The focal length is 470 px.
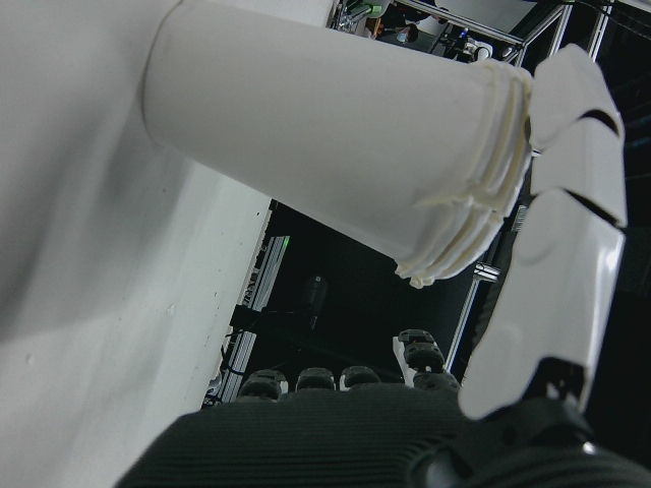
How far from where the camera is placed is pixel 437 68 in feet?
0.451

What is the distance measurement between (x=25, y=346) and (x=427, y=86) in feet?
0.446

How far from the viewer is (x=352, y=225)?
15.7 cm

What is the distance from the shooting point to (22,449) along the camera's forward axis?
153 mm

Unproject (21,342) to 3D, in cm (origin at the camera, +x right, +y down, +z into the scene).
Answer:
(-8.5, 2.7, 13.1)

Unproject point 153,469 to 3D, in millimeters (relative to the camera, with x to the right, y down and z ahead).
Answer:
(-31, 40, 84)

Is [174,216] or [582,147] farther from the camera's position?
[174,216]

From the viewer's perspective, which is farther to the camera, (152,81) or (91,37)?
(152,81)

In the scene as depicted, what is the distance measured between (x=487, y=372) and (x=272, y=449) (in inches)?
1.61

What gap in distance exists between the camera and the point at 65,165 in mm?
124

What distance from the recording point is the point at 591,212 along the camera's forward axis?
8.1 centimetres

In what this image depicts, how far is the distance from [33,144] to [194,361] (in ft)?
1.091

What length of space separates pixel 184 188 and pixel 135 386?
116mm

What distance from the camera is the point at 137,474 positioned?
3.31 inches

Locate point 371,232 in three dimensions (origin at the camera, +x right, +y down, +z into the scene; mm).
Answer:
(15, -5, 155)

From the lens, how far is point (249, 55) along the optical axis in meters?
0.142

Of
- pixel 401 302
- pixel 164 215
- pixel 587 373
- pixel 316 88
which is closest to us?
pixel 587 373

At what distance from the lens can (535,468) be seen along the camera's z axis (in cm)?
6.8

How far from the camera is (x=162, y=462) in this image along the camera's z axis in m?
0.085

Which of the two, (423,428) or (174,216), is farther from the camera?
(174,216)

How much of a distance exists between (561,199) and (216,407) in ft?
0.260

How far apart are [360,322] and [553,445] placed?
74.1cm

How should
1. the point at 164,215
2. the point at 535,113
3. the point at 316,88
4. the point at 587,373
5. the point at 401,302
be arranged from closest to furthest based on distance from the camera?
the point at 587,373 < the point at 535,113 < the point at 316,88 < the point at 164,215 < the point at 401,302
